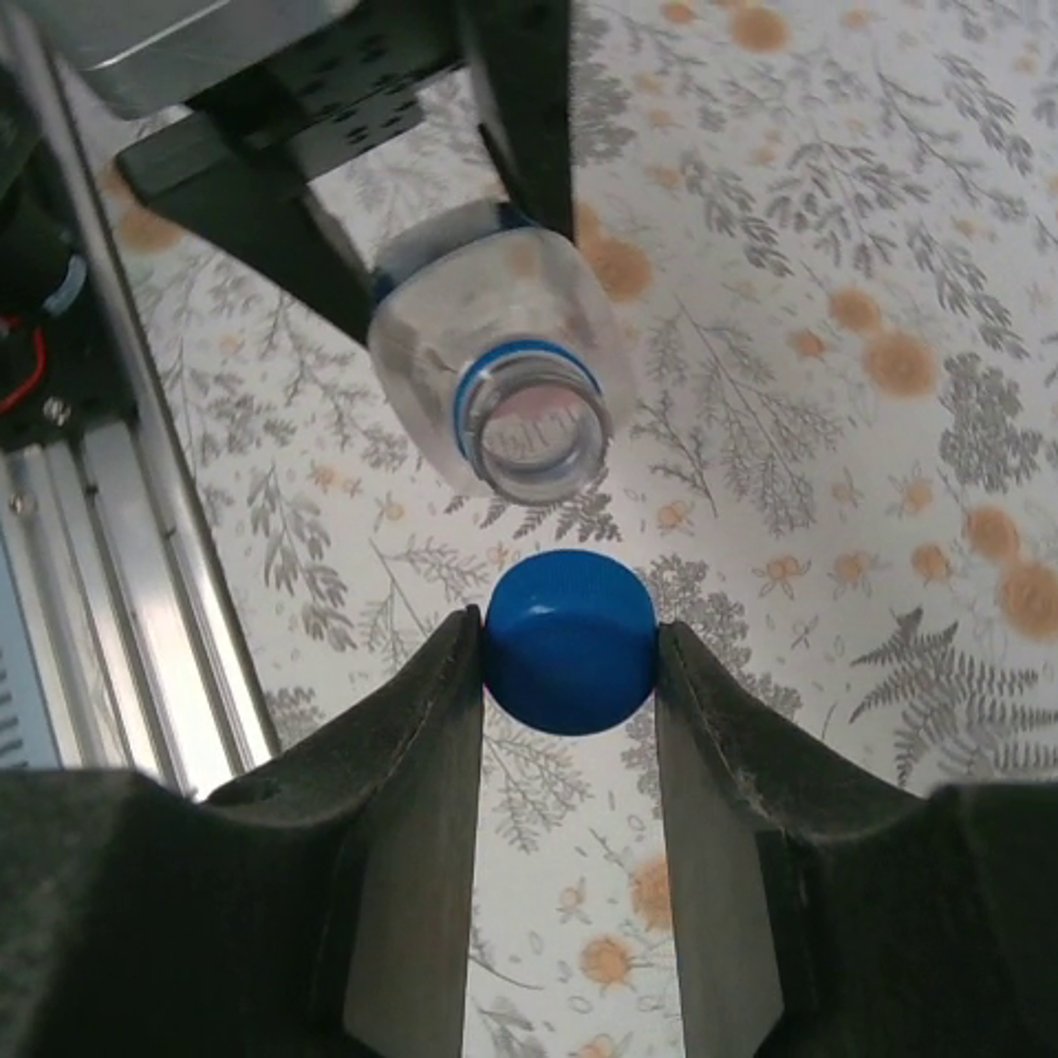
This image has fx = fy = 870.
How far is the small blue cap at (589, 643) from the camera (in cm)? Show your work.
True size ≈ 2.7 cm
Endpoints: (483, 643), (655, 643)
Size in pixels = 655 - 483 = 172 px
Distance from the camera = focal length · true size / size in pixels = 870 · 2.7 / 172 = 13.7 cm
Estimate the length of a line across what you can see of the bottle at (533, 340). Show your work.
True size ≈ 5.3 cm
Endpoints: (396, 409), (609, 303)
Size in pixels = √((609 - 396)² + (409 - 303)²) = 238 px
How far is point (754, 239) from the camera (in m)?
0.514
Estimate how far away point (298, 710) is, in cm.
40.7
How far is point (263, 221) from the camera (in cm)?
18.9
